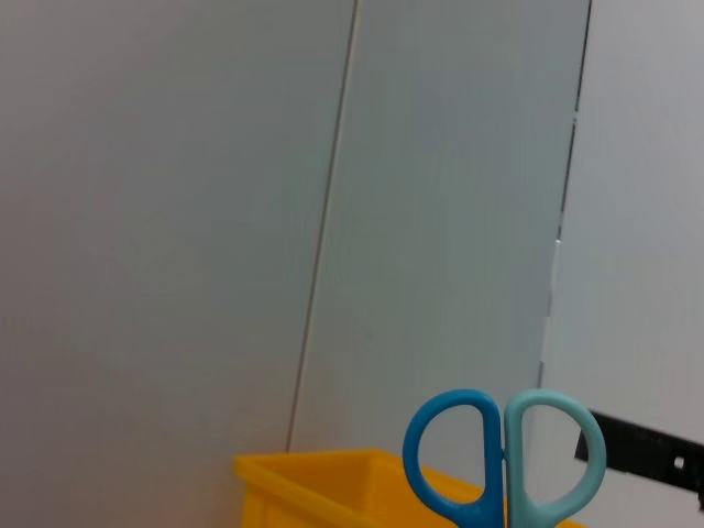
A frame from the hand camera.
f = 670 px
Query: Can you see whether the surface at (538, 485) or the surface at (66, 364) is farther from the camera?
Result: The surface at (538, 485).
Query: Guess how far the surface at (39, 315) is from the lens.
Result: 370 mm.
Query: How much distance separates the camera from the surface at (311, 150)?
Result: 499 mm.
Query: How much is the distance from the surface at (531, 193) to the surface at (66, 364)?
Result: 532 mm.
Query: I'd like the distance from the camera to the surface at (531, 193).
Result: 746 mm.
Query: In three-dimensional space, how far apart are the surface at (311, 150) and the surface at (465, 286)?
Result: 250 mm.
